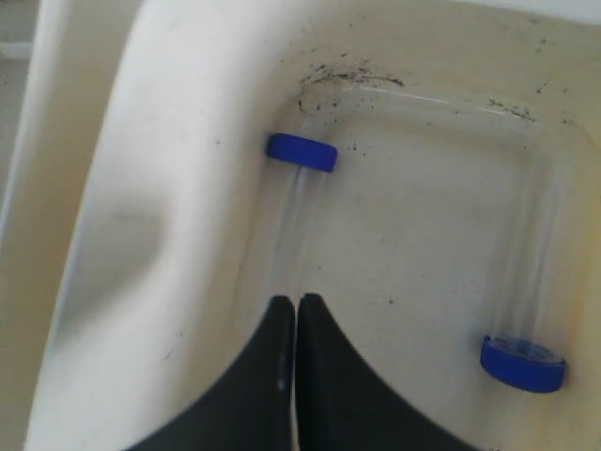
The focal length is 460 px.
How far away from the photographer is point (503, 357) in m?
0.206

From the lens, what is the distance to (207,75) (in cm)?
14.9

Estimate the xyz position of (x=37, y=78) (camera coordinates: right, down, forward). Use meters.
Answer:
(-0.068, -0.033, 0.121)

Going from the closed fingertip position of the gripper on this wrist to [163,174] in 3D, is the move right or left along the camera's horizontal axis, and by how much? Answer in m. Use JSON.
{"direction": "left", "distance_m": 0.041}

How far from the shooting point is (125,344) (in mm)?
149

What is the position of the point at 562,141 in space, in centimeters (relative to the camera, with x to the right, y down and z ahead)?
(12.1, -3.0, 21.6)

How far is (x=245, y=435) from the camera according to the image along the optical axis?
0.201 feet

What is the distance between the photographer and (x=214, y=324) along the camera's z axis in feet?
0.726

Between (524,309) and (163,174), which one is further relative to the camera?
(524,309)

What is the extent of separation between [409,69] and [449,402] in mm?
160

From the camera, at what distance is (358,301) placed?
0.235m

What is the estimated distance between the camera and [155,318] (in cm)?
16.2

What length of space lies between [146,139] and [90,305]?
48mm

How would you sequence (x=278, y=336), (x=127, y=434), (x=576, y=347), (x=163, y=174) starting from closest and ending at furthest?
1. (x=278, y=336)
2. (x=163, y=174)
3. (x=127, y=434)
4. (x=576, y=347)

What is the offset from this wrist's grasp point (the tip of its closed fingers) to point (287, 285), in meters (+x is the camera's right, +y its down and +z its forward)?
(-0.005, 0.009, 0.121)

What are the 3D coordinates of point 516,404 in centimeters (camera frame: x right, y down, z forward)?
(10.2, 9.3, 21.9)

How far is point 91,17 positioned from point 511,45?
13.9cm

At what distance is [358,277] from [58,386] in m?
0.146

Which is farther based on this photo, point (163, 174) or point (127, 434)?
point (127, 434)

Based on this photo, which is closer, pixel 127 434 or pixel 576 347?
pixel 127 434

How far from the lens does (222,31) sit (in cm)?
14.3

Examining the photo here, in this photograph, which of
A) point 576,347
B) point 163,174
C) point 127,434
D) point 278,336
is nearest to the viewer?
point 278,336

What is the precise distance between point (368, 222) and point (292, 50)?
0.307 feet

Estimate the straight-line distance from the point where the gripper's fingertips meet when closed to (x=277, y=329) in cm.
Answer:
2.5

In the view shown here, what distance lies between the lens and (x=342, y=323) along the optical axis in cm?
23.7

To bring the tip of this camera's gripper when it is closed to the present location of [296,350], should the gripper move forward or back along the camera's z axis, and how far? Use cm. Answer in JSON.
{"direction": "back", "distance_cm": 2.5}

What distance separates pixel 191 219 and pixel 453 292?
133 millimetres
